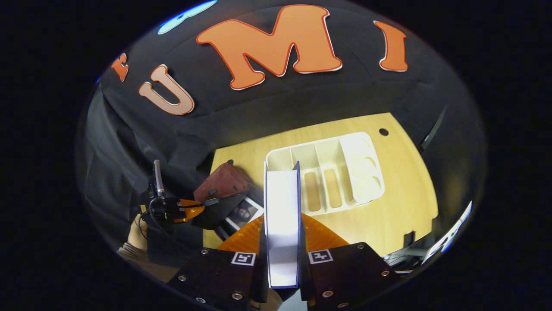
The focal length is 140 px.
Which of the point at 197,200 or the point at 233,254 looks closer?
the point at 233,254

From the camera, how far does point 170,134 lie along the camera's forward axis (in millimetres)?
619

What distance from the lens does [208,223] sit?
0.436 m

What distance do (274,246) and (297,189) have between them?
6.0 cm

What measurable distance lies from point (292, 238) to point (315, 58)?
45.0 cm

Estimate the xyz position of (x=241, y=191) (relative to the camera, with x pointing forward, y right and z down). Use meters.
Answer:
(0.533, -0.141, 0.143)

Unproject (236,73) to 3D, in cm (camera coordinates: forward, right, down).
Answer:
(33.2, -11.9, -29.6)

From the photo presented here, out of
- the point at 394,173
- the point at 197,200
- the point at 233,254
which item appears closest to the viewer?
the point at 233,254

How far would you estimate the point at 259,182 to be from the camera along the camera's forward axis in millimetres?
635

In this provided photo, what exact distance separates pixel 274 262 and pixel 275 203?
65 mm

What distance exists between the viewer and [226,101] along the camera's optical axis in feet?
1.491

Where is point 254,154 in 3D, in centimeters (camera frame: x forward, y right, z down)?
(74.1, -11.7, -3.2)

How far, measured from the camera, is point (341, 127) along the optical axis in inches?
25.68

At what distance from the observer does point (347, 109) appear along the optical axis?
53.9 centimetres

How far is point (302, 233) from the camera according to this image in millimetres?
94

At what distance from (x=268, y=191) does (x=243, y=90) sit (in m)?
0.433

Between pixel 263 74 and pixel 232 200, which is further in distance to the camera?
pixel 232 200

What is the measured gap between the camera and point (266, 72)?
0.340 meters

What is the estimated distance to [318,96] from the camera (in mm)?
449

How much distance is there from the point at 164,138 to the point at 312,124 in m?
0.835

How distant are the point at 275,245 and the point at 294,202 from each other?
1.84 inches

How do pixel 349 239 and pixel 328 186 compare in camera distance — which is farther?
pixel 328 186

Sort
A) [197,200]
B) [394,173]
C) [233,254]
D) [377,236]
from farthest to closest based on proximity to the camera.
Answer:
1. [197,200]
2. [394,173]
3. [377,236]
4. [233,254]
